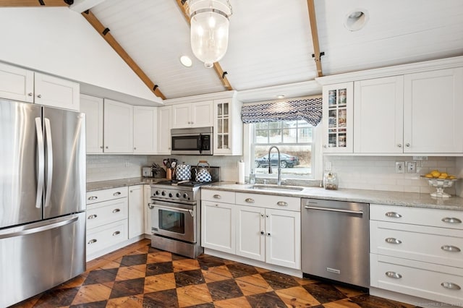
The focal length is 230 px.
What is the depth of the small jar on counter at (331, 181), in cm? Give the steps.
Edge pixels: (330, 171), (330, 189)
True span ≈ 22.7 cm
Apparent span = 189 - 171 = 18 px
Distance from the camera = focal length * true span / apparent span = 230 * 22.7 / 18 = 290.1 cm
